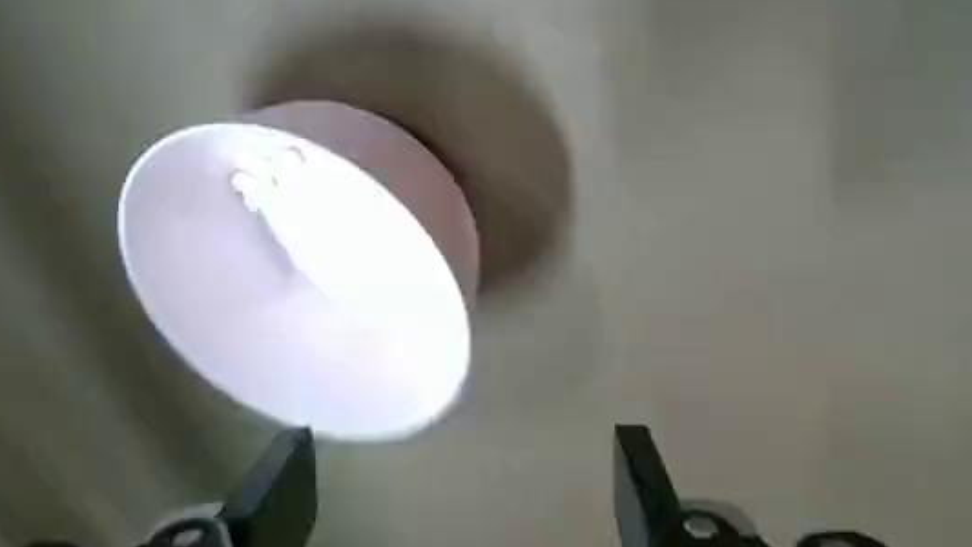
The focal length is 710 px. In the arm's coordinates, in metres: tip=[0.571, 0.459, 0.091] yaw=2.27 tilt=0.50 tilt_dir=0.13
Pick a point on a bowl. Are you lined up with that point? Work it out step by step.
Bowl: at (296, 288)
Spot straight below the gripper: (558, 235)
Gap right in the picture ≈ -0.095 m
Gap up in the picture ≈ -0.032 m
Picture right, in the arm's axes = (cos(yaw), sin(yaw)) = (cos(2.27), sin(2.27)) = (-0.644, 0.765)
Picture up, in the arm's axes = (-sin(yaw), cos(yaw)) = (-0.765, -0.644)
Move = gap right · picture right + gap up · picture up = -0.095 · (-0.644, 0.765) + (-0.032) · (-0.765, -0.644) = (0.086, -0.052) m
New position = tip + move = (0.571, 0.459) + (0.086, -0.052) = (0.657, 0.407) m
Distance to move = √(0.086² + (-0.052)²) = 0.100 m
Lined up (within 0.02 m)? 0.100 ≥ 0.02, so no
